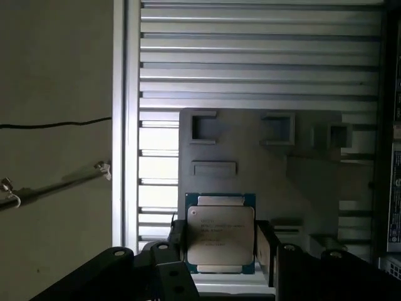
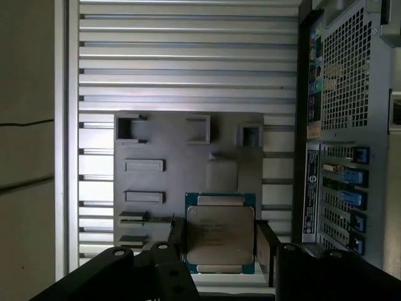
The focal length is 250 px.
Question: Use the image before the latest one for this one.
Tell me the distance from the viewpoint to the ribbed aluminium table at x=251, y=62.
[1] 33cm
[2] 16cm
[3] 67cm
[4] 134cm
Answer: 1

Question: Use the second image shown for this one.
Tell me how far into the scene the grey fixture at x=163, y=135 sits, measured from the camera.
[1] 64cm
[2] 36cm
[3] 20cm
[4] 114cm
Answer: 2

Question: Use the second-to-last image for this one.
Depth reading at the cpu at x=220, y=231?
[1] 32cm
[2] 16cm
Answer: 2

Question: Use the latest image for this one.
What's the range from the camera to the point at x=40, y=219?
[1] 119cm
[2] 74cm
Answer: 1

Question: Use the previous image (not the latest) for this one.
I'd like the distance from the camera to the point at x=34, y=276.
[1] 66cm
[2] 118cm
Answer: 2

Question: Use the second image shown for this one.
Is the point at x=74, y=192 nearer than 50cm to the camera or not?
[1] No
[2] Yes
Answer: 2

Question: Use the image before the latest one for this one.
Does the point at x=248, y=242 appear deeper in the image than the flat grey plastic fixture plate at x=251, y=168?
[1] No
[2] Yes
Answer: 1

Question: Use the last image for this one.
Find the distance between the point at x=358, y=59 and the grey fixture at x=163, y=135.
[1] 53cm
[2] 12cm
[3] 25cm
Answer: 3

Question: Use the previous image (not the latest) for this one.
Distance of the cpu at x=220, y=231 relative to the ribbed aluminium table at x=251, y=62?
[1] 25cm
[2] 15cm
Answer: 1

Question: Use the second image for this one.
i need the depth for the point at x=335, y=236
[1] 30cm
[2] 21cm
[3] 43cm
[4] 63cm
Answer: 1

